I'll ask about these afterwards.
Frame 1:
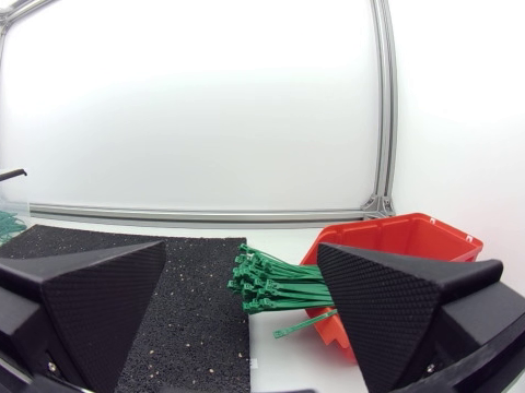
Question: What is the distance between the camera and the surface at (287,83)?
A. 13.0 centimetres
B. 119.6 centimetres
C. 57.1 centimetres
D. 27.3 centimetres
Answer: C. 57.1 centimetres

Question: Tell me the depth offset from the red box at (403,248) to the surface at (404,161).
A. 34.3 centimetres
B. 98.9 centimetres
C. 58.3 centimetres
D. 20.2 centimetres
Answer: D. 20.2 centimetres

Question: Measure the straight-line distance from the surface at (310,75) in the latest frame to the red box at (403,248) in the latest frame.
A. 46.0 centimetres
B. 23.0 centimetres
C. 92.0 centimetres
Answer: A. 46.0 centimetres

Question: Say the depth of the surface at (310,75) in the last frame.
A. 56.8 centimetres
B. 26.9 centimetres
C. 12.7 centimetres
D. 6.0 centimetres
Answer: A. 56.8 centimetres

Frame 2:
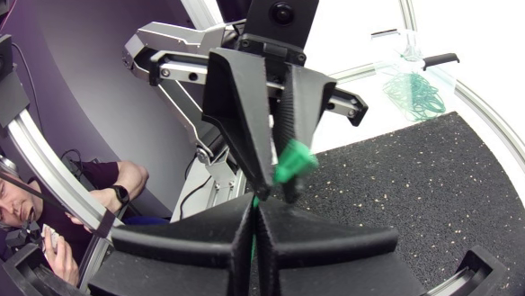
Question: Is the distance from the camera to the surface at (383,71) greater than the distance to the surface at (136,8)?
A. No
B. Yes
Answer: A. No

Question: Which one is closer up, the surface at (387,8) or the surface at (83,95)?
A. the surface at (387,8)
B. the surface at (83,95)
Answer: A. the surface at (387,8)

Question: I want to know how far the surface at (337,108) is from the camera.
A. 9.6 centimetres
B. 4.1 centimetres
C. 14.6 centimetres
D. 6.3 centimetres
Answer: C. 14.6 centimetres

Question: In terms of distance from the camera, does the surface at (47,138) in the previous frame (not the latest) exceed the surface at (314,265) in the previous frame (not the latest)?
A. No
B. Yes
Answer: B. Yes

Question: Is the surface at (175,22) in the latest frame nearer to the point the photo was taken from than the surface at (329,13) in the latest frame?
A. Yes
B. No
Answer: B. No

